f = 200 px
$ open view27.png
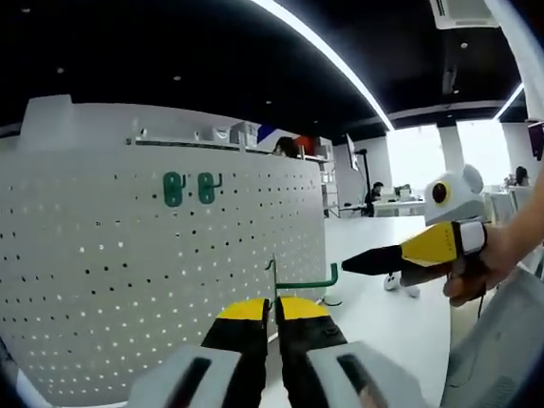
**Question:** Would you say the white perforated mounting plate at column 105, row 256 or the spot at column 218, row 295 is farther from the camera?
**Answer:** The spot at column 218, row 295

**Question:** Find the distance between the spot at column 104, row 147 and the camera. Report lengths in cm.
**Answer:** Around 16.7 cm

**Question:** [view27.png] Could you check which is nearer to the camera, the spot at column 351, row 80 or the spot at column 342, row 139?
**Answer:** The spot at column 351, row 80

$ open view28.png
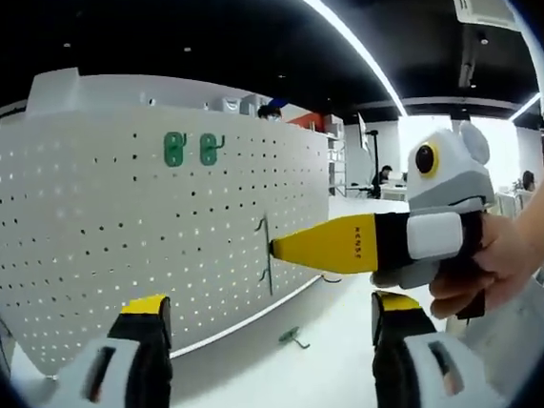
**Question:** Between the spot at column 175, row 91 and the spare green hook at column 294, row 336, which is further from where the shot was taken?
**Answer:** The spot at column 175, row 91

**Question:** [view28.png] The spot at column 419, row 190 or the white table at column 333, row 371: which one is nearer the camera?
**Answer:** The spot at column 419, row 190

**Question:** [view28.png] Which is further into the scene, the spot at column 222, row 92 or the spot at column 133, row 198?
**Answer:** The spot at column 222, row 92

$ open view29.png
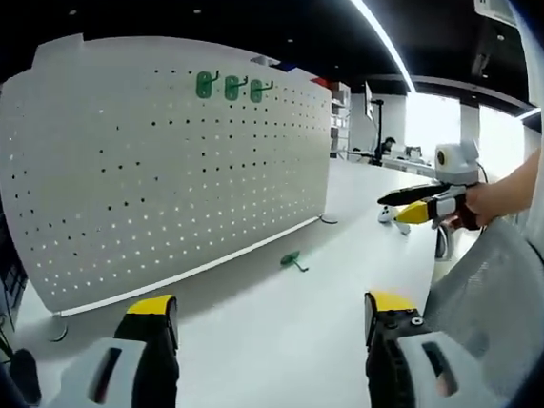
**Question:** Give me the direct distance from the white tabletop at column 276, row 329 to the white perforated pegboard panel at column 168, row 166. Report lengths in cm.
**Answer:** Around 27.2 cm

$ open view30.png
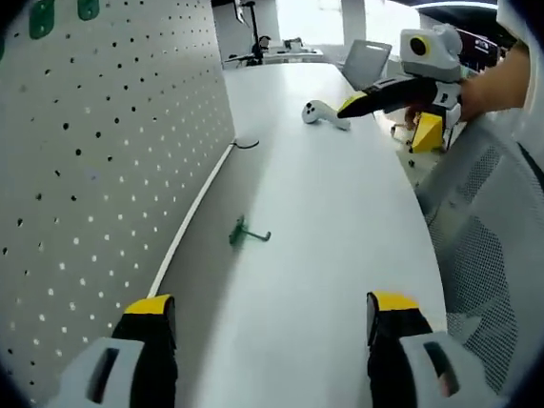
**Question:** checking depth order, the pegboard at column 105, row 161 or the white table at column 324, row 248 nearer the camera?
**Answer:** The pegboard

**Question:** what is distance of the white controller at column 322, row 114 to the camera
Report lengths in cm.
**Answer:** Around 44.7 cm

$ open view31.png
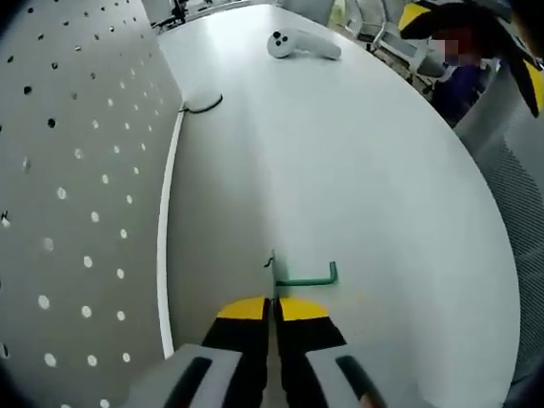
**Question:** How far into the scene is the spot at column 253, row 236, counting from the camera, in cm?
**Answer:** Around 14.6 cm

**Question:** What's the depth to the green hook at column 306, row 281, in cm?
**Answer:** Around 12.5 cm

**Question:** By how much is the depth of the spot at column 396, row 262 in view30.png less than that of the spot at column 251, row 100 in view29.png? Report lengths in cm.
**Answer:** 12.0 cm

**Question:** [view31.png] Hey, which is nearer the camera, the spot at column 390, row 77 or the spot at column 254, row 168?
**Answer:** The spot at column 254, row 168

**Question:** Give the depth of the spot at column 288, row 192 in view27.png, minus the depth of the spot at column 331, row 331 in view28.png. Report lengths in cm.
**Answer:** 10.0 cm

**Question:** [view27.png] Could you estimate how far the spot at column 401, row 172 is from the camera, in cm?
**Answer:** Around 450.8 cm

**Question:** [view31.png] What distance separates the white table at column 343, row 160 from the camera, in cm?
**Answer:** Around 16.9 cm

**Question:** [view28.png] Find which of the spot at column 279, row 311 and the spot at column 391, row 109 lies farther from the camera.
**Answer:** The spot at column 391, row 109

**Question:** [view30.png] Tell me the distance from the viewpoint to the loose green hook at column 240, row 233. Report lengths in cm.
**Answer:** Around 25.7 cm

